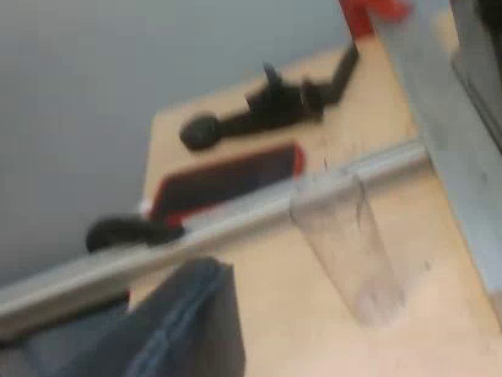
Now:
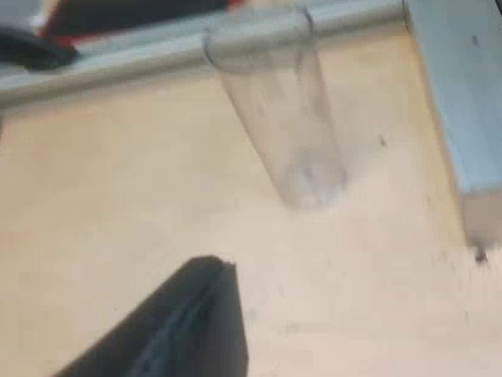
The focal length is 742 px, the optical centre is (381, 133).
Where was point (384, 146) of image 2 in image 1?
[429, 268]
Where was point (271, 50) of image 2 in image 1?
[337, 209]
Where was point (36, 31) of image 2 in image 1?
[147, 215]
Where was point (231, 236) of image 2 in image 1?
[322, 354]
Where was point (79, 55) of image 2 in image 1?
[186, 230]
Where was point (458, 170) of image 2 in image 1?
[485, 278]
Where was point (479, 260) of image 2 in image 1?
out of view
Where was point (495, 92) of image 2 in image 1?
out of view
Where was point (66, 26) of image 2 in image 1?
[170, 208]
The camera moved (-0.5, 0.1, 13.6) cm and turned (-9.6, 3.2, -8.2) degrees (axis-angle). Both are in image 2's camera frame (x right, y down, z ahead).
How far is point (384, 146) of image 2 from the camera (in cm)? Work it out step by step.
In image 1: (429, 268)
Lens distortion: small
Corrected for the turn = (429, 268) rotated by (9.6, -3.2, 8.2) degrees = (377, 145)
Parallax in x = 377 - 384 = -7 px, too small to triangulate
Estimated depth ≈ 43.7 cm
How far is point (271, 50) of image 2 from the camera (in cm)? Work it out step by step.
In image 1: (337, 209)
Lens distortion: small
Corrected for the turn = (337, 209) rotated by (9.6, -3.2, 8.2) degrees = (294, 75)
Parallax in y = 75 - 50 = 25 px
Pixels from centre = 75 - 133 = -58 px
Depth = (focal length · move down - pixels from centre · move ahead) / parallax = (742 · 0.1 - (-58) · 13.6) / 25 = (74.2 - (-788.8)) / 25 = 863 / 25 = 34.5 cm
